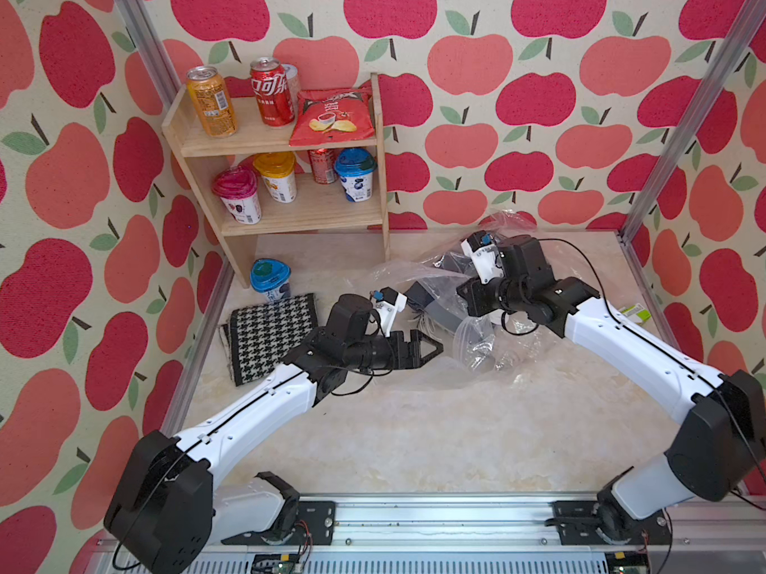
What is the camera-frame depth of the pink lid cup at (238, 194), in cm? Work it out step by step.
Edge pixels: (217, 196), (258, 193)
Physical size: about 8.4 cm
Size in the image = sqrt((258 - 217)^2 + (196 - 193)^2) = 41 px
Focal length: about 410 px
Distance from the camera = focal length * physical size / size in the image = 410 * 8.4 / 41 = 84.0 cm
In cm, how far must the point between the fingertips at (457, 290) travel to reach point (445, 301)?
6.3
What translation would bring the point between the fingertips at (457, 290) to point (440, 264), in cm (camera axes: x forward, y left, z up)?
9.8, 2.7, 5.5
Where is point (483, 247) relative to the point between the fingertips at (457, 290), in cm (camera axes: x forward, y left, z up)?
-10.3, -3.5, 8.3
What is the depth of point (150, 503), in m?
0.410
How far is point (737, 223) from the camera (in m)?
0.847
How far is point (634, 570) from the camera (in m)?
0.727
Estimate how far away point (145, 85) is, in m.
0.885
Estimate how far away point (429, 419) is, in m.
0.883
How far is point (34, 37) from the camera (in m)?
0.595
